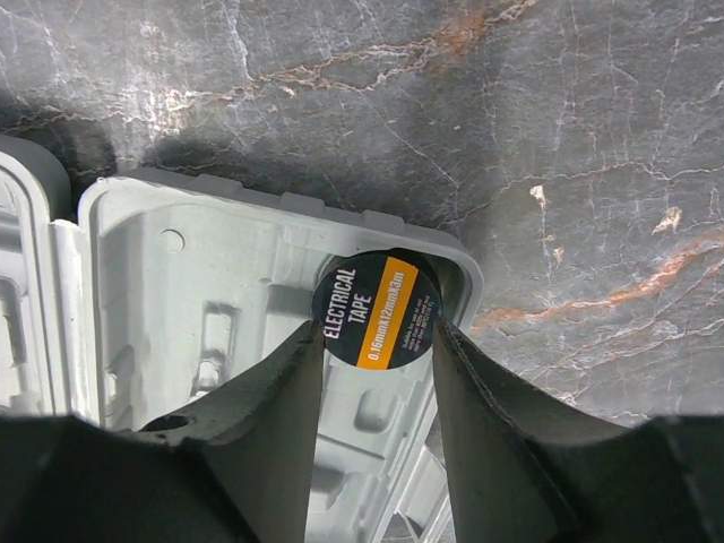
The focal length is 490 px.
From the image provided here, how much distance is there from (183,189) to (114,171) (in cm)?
3.9

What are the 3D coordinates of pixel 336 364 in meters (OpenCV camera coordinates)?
(-0.009, 0.034, 0.181)

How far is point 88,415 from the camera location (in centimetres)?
18.0

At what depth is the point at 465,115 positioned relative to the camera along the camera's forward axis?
14.7 cm

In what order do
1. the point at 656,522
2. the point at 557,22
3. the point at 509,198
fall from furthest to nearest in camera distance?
the point at 509,198 → the point at 557,22 → the point at 656,522

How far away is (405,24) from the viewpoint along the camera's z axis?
0.444 feet

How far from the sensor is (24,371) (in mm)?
184

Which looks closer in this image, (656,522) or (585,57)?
(656,522)

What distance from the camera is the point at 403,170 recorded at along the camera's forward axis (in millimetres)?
156

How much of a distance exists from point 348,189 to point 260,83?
0.135ft

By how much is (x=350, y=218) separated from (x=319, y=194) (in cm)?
2.1

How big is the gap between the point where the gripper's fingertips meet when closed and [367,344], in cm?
1.3

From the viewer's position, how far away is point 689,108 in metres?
0.144

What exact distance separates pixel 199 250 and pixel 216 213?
0.051 feet

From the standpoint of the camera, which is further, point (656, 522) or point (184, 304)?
point (184, 304)

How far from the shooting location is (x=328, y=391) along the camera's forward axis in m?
0.193

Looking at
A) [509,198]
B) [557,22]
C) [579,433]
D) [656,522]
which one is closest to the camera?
[656,522]

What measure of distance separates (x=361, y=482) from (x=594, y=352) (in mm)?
122

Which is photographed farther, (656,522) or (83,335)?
(83,335)

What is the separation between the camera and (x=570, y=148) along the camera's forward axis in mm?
151

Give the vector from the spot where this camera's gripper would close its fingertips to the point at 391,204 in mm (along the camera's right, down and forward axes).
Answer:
(5, -40, 13)

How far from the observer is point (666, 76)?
0.458ft

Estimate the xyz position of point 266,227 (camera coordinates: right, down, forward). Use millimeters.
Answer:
(-31, -14, 161)

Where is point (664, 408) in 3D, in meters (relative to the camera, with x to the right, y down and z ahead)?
(0.131, 0.060, 0.205)

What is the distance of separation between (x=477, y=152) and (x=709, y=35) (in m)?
0.072

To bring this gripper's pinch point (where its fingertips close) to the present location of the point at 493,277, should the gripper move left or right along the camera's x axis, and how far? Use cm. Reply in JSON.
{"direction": "right", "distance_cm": 4.2}

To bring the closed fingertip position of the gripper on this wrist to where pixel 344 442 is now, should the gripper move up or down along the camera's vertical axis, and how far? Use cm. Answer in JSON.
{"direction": "down", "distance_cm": 5.4}
